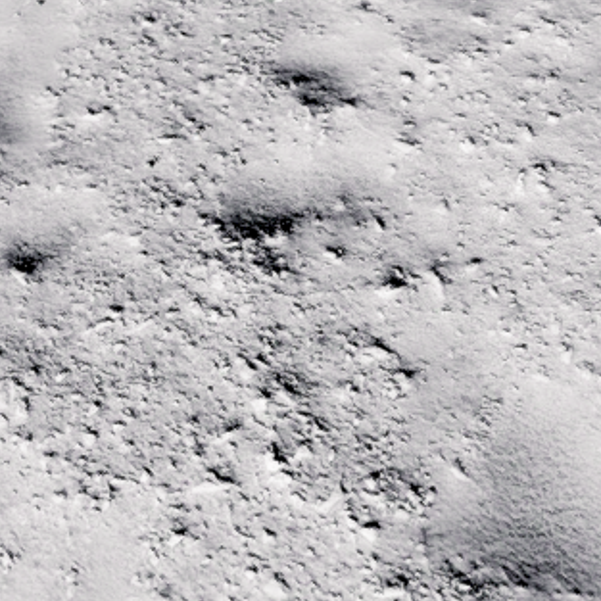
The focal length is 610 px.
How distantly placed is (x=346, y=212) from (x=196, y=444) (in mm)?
1508

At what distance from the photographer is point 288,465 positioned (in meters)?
2.94

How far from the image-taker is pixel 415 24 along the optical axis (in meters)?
4.07

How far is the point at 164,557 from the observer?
2.85 metres

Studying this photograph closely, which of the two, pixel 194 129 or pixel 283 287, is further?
pixel 194 129

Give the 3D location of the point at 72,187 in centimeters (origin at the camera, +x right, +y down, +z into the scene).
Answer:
(-139, -70, 394)

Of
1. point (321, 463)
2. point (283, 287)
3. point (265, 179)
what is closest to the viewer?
point (321, 463)

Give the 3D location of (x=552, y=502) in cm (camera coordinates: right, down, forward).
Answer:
(113, 90, 266)

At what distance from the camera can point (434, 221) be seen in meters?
3.39

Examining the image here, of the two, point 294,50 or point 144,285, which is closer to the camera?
point 144,285

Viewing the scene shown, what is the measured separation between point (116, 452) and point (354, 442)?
3.86 feet

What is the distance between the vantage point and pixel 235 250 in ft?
11.6

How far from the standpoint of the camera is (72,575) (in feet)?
9.49

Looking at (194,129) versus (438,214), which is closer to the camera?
(438,214)

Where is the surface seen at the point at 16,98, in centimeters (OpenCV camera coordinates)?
(-191, -137, 437)

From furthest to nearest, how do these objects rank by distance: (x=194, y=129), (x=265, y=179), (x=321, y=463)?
(x=194, y=129) → (x=265, y=179) → (x=321, y=463)

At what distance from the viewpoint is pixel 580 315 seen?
9.88ft

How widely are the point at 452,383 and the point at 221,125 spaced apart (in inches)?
86.4

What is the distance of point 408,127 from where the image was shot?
371 centimetres

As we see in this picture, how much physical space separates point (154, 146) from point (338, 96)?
1210 millimetres

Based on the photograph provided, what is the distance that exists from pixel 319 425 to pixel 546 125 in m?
2.21

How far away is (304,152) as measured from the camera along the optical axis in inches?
148

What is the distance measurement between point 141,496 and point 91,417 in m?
0.51
